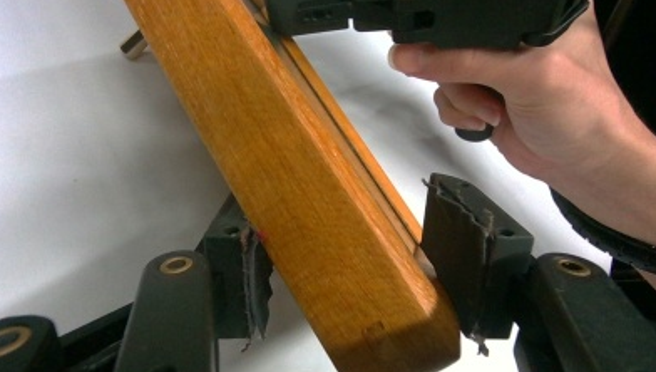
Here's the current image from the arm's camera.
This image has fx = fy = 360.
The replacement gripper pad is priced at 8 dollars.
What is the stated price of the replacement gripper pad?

8 dollars

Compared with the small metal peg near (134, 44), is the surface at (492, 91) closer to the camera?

No.

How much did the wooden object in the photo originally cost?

The original cost of the wooden object cannot be determined from the photo.

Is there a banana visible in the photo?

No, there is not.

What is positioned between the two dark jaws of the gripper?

A wooden object

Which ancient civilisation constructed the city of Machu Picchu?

Machu Picchu was constructed by the Inca civilisation.

